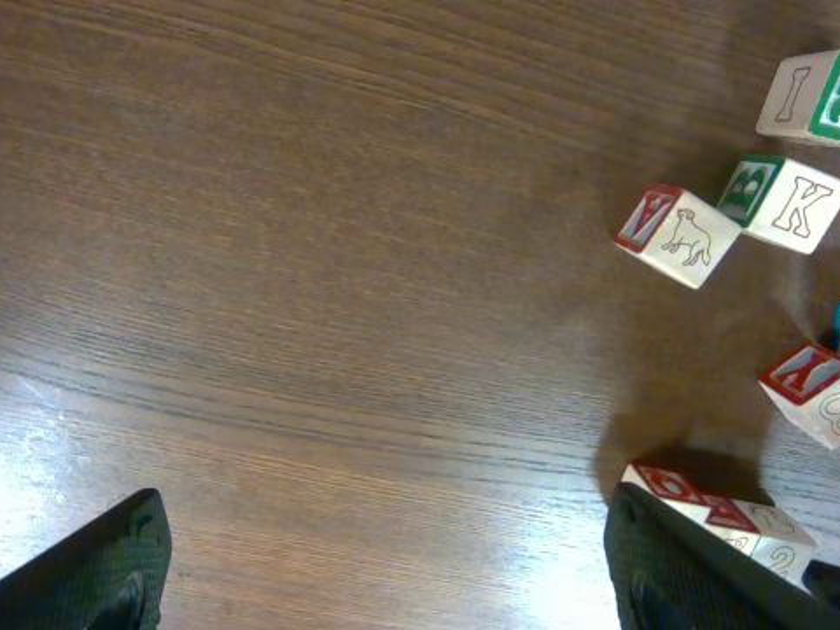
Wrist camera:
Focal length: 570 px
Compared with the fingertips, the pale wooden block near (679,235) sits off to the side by 11.3 centimeters right.
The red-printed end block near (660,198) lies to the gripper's right.
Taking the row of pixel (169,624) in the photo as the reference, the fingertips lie above it.
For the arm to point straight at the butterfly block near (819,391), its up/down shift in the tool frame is 6.5 centimeters down.
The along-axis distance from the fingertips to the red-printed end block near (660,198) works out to 15.8 centimeters.
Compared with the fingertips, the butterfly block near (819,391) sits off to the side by 18.7 centimeters right.
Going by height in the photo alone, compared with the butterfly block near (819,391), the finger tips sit lower.
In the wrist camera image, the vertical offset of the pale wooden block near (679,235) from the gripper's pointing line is 0.3 centimeters up.
